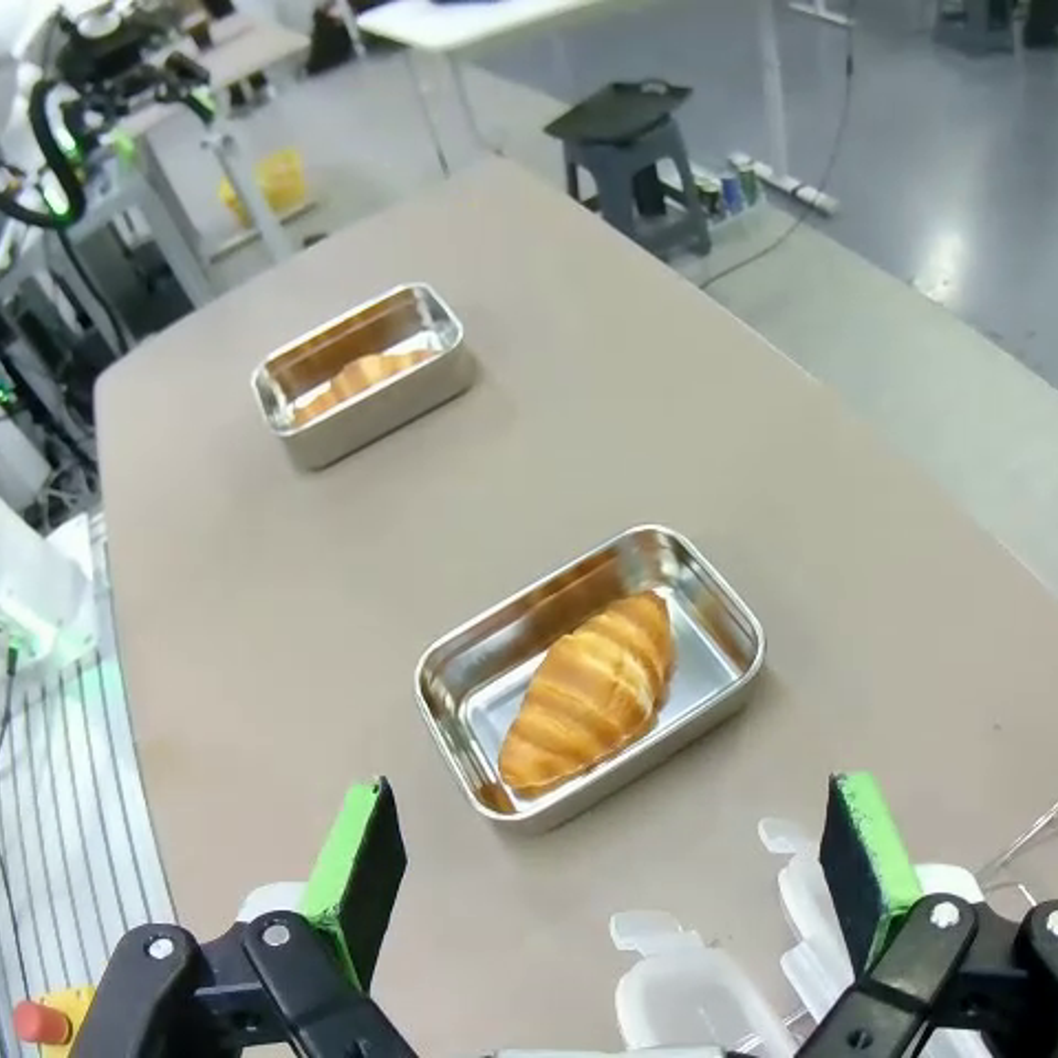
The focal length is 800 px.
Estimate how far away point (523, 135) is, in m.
2.819
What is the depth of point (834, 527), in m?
0.500
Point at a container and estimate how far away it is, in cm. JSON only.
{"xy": [474, 673], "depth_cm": 47.9}
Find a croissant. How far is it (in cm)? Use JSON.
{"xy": [591, 699], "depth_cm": 41.7}
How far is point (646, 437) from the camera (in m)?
0.601
